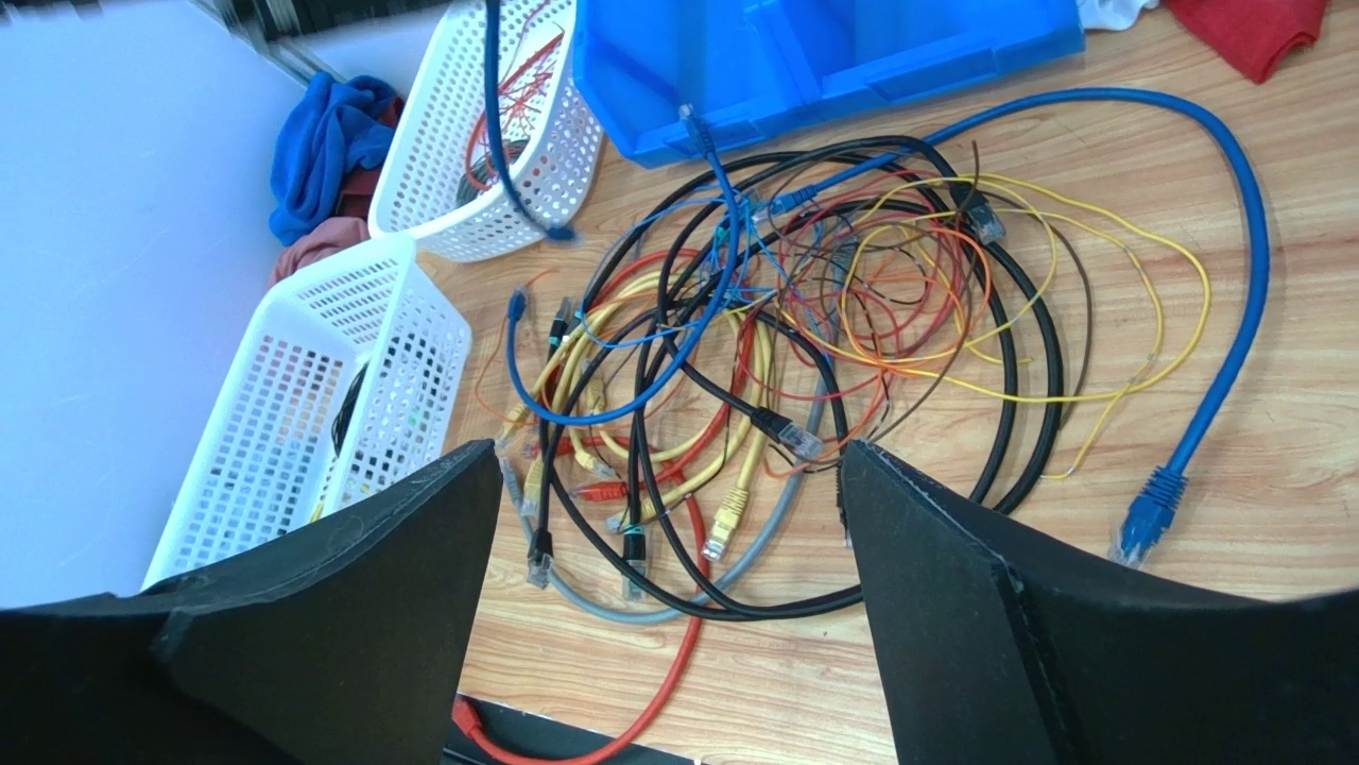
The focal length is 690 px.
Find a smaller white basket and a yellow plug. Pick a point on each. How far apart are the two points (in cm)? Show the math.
Smaller white basket: at (356, 311), depth ≈ 67.4 cm
Yellow plug: at (738, 497), depth ≈ 39.2 cm
Offset across the image ≈ 37.5 cm
Depth offset = 67.4 - 39.2 = 28.2 cm
Straight-line distance = sqrt(offset across the image^2 + depth offset^2) = sqrt(37.5^2 + 28.2^2) = 46.9 cm
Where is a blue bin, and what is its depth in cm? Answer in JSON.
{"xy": [780, 65], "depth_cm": 41.6}
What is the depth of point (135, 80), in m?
0.77
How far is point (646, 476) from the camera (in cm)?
41.2
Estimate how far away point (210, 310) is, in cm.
80.8
